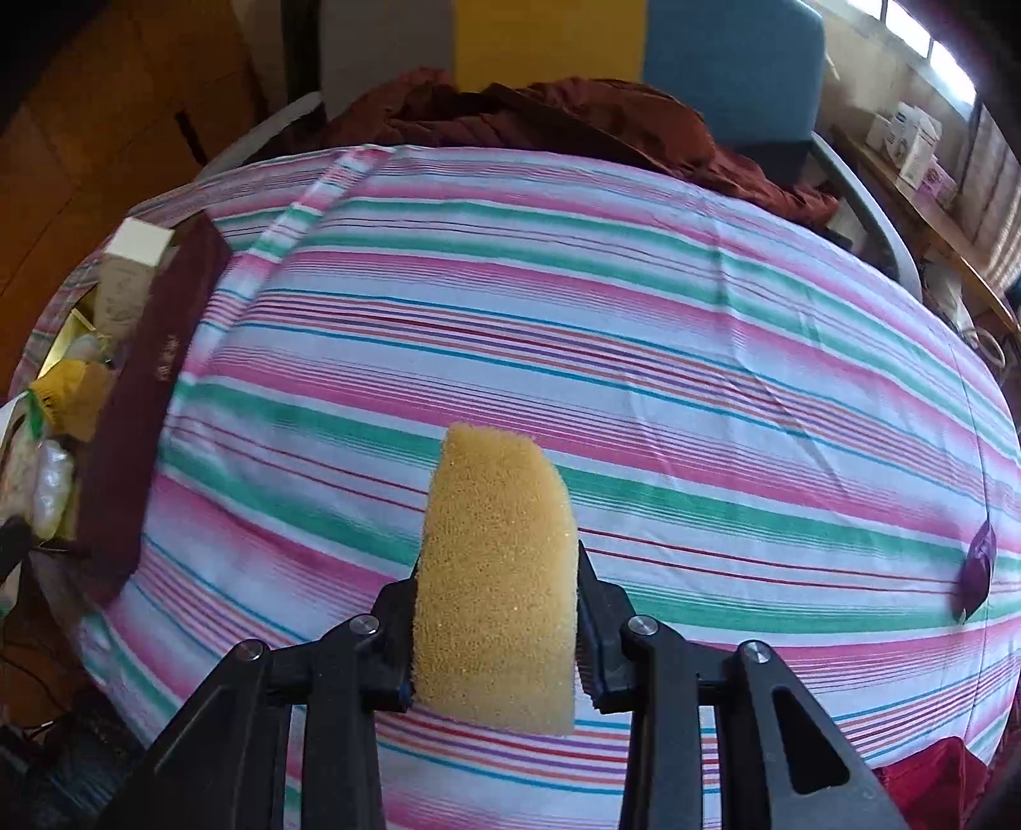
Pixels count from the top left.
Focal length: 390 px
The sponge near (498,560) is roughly 34 mm across.
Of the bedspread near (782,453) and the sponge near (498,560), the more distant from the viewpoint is the bedspread.
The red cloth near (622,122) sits 302 mm from the camera.
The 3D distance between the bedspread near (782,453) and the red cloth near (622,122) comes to 381 mm.
